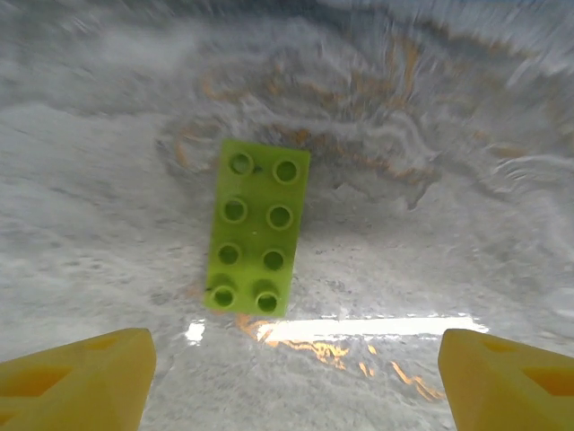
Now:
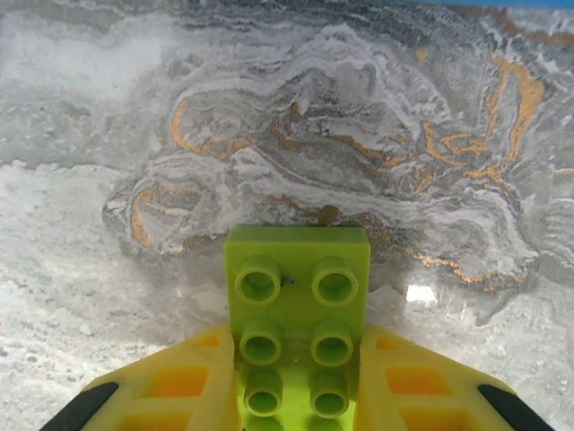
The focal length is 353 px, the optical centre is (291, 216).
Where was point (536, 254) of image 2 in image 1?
[436, 153]
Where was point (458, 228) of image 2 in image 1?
[384, 139]
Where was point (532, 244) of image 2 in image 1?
[432, 147]
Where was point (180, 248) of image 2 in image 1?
[207, 166]
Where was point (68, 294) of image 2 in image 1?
[128, 209]
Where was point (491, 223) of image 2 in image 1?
[403, 134]
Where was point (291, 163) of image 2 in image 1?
[277, 103]
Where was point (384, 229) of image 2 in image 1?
[338, 143]
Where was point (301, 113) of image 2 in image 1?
[280, 71]
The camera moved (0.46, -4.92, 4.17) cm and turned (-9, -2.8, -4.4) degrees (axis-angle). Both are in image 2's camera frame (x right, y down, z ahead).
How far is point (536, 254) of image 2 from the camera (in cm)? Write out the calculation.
Same point in image 1: (436, 153)
Lens distortion: small
Without the rotation = (436, 153) rotated by (9, 2.8, 4.4) degrees = (470, 105)
Parallax in y = 105 - 254 = -149 px
Pixels from centre = 105 - 216 = -111 px
Depth = (focal length * move down - pixels from centre * move ahead) / parallax = (353 * (-4.92) - (-111) * 4.17) / (-149) = (-1736.76 - (-462.87)) / (-149) = -1273.89 / (-149) = 8.5 cm
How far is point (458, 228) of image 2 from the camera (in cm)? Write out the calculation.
Same point in image 1: (384, 139)
Lens distortion: small
Without the rotation = (384, 139) rotated by (9, 2.8, 4.4) degrees = (416, 85)
Parallax in y = 85 - 228 = -143 px
Pixels from centre = 85 - 216 = -131 px
Depth = (focal length * move down - pixels from centre * move ahead) / parallax = (353 * (-4.92) - (-131) * 4.17) / (-143) = (-1736.76 - (-546.27)) / (-143) = -1190.49 / (-143) = 8.3 cm
